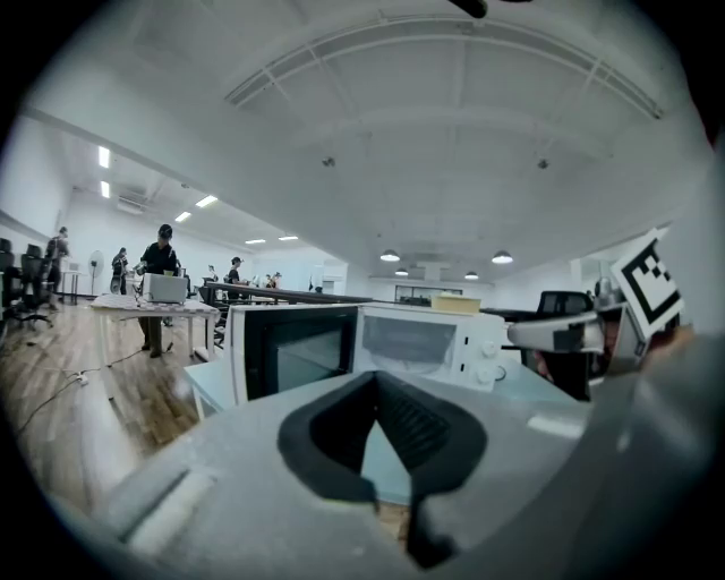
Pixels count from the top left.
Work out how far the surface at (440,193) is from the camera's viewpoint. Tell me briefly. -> Estimated at 3.35 metres.
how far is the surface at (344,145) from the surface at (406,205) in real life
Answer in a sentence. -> That's roughly 2.03 metres.
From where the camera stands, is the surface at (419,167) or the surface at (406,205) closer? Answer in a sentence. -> That's the surface at (419,167).
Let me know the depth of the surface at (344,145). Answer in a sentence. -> It's roughly 2.42 metres from the lens.
